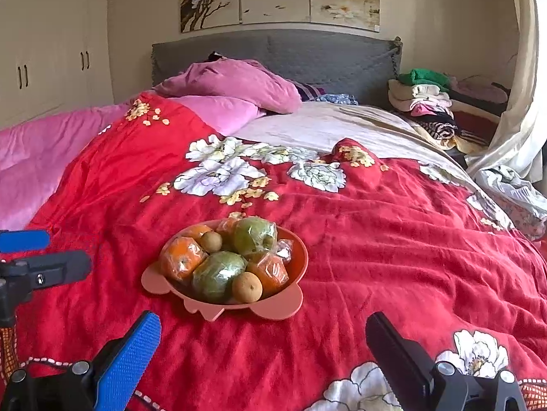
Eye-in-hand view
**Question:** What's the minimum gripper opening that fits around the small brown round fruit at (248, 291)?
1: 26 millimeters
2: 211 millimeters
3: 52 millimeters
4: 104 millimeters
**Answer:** 1: 26 millimeters

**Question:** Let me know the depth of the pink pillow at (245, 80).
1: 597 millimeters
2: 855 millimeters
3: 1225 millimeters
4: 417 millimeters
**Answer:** 2: 855 millimeters

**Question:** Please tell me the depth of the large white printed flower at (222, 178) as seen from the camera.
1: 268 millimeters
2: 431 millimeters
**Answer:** 2: 431 millimeters

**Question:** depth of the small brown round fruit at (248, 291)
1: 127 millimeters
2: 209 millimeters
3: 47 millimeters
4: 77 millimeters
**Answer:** 2: 209 millimeters

